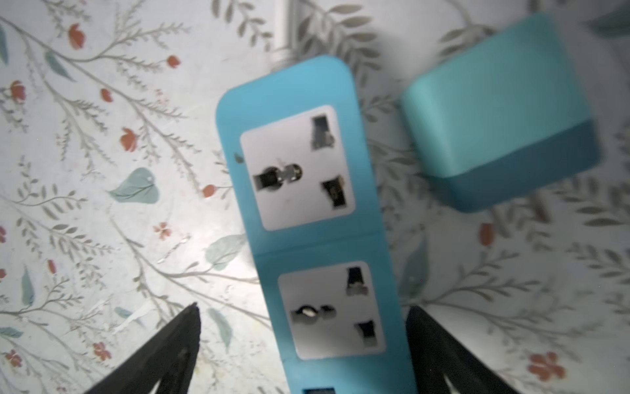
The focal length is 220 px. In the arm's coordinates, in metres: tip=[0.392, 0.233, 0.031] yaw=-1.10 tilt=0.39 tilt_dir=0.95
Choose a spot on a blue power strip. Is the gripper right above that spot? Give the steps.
Blue power strip: pixel (322, 260)
Where the gripper would land: (300, 318)
Gap right in the image ≈ 0.010 m
Gap up in the image ≈ 0.031 m
Image right, in the arm's axes = (cos(yaw), sin(yaw)) = (cos(-1.10), sin(-1.10)) = (0.454, -0.891)
Image up, in the arm's axes = (-sin(yaw), cos(yaw)) = (0.891, 0.454)
Move = gap right × image right + gap up × image up = 0.010 × (0.454, -0.891) + 0.031 × (0.891, 0.454) = (0.032, 0.005) m
New position = tip + move = (0.392, 0.233) + (0.032, 0.005) = (0.424, 0.238) m
Distance to move = √(0.032² + 0.005²) = 0.032 m
Lined up (within 0.02 m)? 0.032 ≥ 0.02, so no
